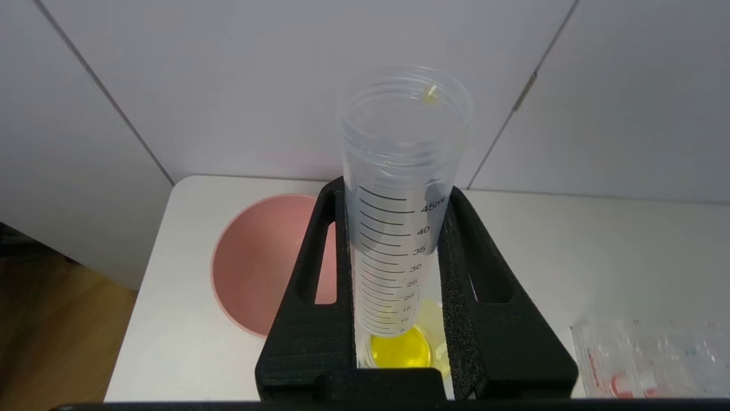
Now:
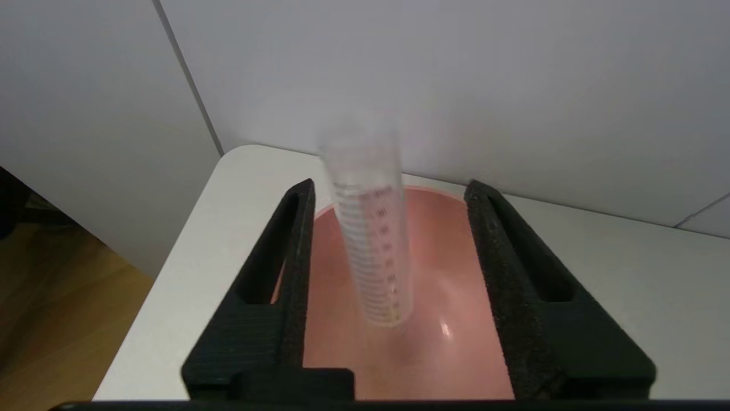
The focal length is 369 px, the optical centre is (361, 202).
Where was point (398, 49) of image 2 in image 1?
[265, 120]
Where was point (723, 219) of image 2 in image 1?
[488, 182]
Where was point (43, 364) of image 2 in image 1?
[40, 378]
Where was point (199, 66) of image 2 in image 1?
[149, 138]
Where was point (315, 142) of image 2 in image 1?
[234, 170]
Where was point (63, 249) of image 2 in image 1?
[35, 276]
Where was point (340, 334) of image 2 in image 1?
[262, 284]
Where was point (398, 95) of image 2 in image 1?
[275, 141]
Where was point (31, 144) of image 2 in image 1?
[21, 195]
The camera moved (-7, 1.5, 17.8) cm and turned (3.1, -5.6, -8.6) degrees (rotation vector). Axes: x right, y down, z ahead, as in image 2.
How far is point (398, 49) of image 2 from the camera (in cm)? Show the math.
Same point in image 1: (265, 120)
Lens distortion: small
Corrected for the turn = (265, 120) rotated by (-3.1, 5.6, 8.6) degrees = (315, 132)
Disparity in x = 315 - 398 = -83 px
Pixels from centre = 315 - 361 = -46 px
Depth = (focal length · move right - pixels from centre · move ahead) / disparity = (369 · (-7) - (-46) · 17.8) / (-83) = (-2583 - (-818.8)) / (-83) = -1764.2 / (-83) = 21.3 cm
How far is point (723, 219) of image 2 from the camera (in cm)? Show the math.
Same point in image 1: (488, 182)
Lens distortion: small
Corrected for the turn = (488, 182) rotated by (-3.1, 5.6, 8.6) degrees = (530, 224)
Disparity in x = 530 - 723 = -193 px
Pixels from centre = 530 - 361 = 169 px
Depth = (focal length · move right - pixels from centre · move ahead) / disparity = (369 · (-7) - 169 · 17.8) / (-193) = (-2583 - 3008.2) / (-193) = -5591.2 / (-193) = 29.0 cm
